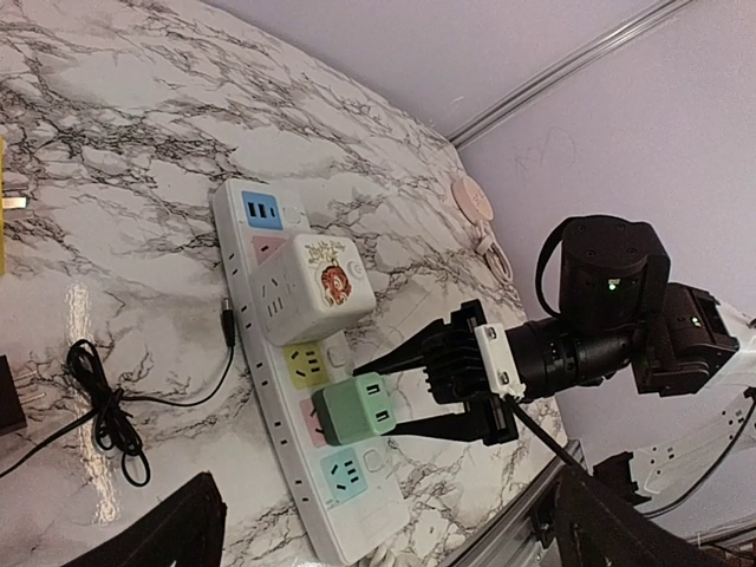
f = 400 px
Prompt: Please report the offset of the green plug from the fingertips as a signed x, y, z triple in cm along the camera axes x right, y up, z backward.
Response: [-2.1, -1.9, -14.8]

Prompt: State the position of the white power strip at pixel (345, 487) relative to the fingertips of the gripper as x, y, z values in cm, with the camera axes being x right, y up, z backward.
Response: [-2.8, -8.1, -15.8]

